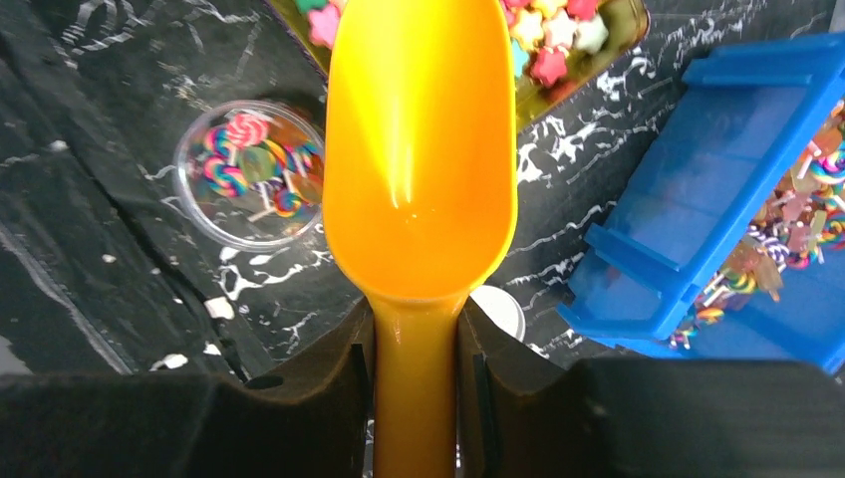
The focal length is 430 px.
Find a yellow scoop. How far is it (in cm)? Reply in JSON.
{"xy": [421, 134], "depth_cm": 14.5}
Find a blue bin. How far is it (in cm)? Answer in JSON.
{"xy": [766, 87], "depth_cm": 25.4}
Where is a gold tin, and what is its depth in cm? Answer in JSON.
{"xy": [588, 64], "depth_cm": 28.3}
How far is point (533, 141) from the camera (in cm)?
31.6
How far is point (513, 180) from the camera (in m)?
0.127
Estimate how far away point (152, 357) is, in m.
0.327
